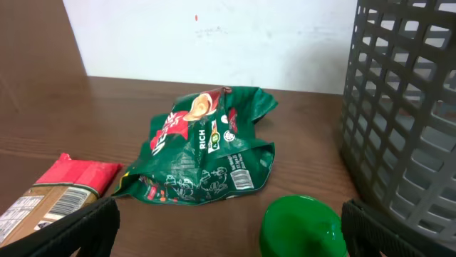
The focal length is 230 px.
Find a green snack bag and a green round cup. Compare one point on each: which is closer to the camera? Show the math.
Green snack bag: at (203, 150), depth ≈ 27.7 cm
Green round cup: at (303, 228), depth ≈ 18.3 cm
Compare the depths: 18.3 < 27.7
Answer: green round cup
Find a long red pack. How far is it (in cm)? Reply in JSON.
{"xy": [60, 189], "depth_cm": 28.3}
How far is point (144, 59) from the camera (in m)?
0.637
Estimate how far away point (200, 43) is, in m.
0.584
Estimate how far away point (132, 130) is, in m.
0.446
